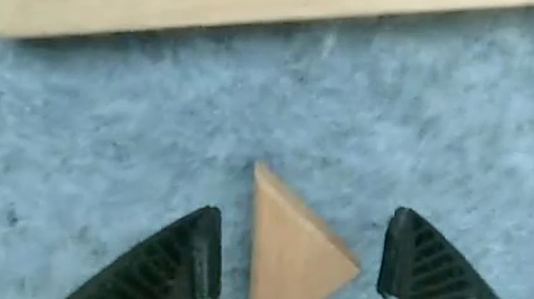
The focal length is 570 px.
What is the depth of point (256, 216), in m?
0.126
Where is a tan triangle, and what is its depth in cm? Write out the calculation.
Pixel: (293, 256)
Opposite edges: (251, 253), (354, 257)
Span in the image = √((354 - 251)² + (257 - 253)²) = 103 px
Real span ≈ 2.3 cm
Distance from the camera = focal length · real span / span in the image = 570 · 2.3 / 103 = 12.7 cm
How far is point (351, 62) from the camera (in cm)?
11.5
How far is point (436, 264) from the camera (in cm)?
10.4
